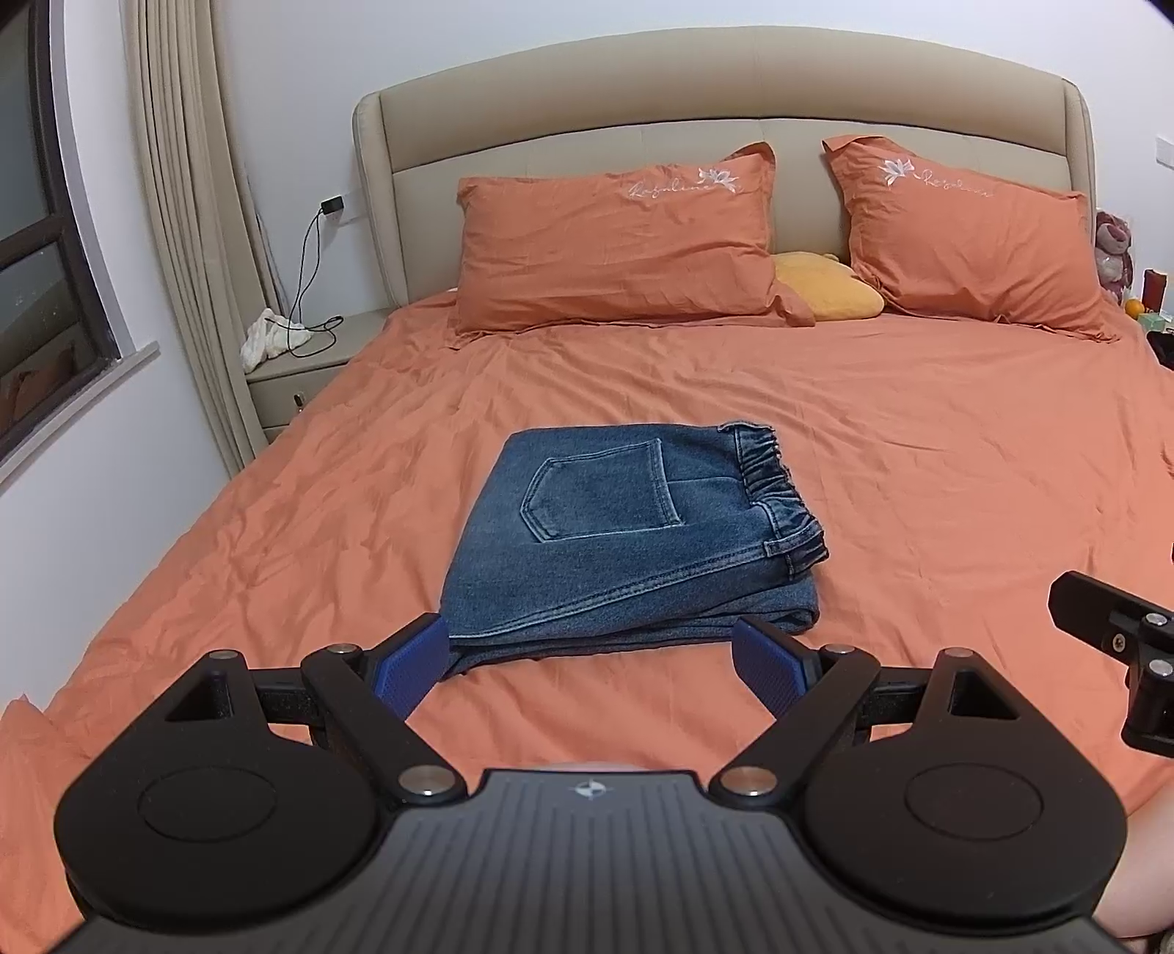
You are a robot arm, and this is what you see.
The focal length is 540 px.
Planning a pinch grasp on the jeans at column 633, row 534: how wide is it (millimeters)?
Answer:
292 mm
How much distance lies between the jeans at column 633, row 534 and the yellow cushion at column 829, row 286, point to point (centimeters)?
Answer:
75.1 cm
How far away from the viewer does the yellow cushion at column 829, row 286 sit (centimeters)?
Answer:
86.9 cm
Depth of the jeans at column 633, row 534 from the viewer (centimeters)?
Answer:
40.6 cm
